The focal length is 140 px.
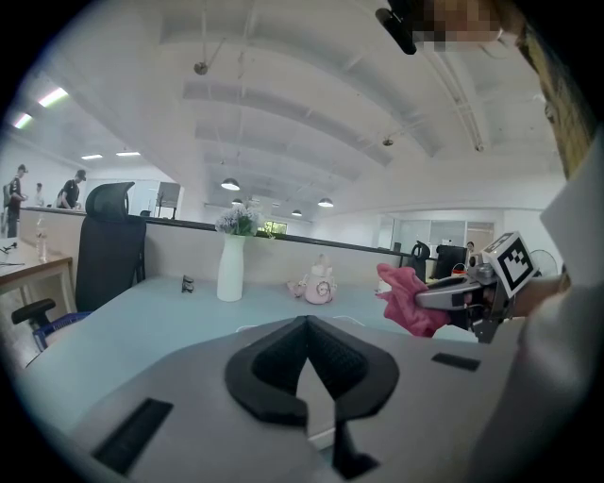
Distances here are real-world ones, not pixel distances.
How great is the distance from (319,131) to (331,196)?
2592mm

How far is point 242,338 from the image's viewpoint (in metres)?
0.074

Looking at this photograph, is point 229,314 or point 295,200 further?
point 295,200

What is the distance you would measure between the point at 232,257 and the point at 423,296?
515 millimetres

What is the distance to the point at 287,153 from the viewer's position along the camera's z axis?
11.520 feet

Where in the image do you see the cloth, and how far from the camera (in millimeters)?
[407, 297], 195 millimeters

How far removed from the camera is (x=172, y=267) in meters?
0.504

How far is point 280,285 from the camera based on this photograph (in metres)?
0.705

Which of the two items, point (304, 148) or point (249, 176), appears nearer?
point (304, 148)

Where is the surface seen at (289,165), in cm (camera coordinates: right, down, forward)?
(-42.8, -235.5, 394.1)

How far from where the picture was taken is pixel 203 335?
0.261 m

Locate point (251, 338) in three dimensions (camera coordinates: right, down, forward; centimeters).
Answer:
(-3.2, 5.8, 7.5)

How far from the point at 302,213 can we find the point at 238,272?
5529 millimetres

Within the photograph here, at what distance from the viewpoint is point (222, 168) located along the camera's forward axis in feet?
13.189

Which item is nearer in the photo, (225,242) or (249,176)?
(225,242)

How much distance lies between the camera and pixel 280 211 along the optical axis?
5686 mm

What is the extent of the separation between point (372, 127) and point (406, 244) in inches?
138.25

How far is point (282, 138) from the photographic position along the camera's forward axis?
9.980 feet
